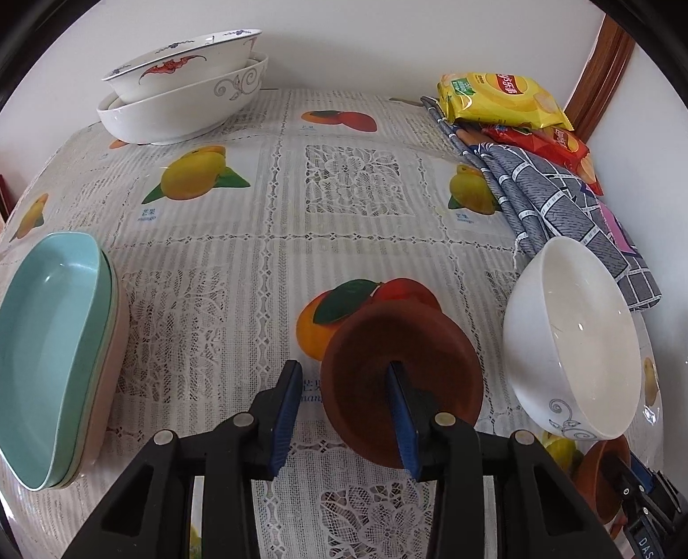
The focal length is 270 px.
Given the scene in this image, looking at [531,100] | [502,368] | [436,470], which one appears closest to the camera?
[436,470]

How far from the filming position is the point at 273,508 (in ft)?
0.287

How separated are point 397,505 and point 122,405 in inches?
5.89

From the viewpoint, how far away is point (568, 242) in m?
0.127

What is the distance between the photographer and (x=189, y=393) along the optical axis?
110 millimetres

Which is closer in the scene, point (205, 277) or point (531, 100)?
point (205, 277)

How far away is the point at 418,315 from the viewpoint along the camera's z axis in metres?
0.118

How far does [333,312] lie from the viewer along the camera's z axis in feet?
0.475

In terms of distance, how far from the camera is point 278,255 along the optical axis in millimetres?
159

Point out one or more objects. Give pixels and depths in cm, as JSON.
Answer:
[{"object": "white bowl", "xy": [574, 341], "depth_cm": 15.5}, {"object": "brown saucer", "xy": [418, 346], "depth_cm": 11.8}, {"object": "fruit-print tablecloth", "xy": [347, 182], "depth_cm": 20.5}]

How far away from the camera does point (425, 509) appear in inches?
3.71

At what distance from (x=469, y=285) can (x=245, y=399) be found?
5.98 inches

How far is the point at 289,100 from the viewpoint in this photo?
0.289m

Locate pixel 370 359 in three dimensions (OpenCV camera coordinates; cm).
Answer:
(1.1, 3.4, 11.4)

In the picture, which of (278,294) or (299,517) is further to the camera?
(278,294)

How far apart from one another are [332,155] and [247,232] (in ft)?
0.352

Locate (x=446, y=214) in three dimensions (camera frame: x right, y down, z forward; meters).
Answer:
(0.082, -0.053, 0.204)

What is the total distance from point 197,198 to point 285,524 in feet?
0.690
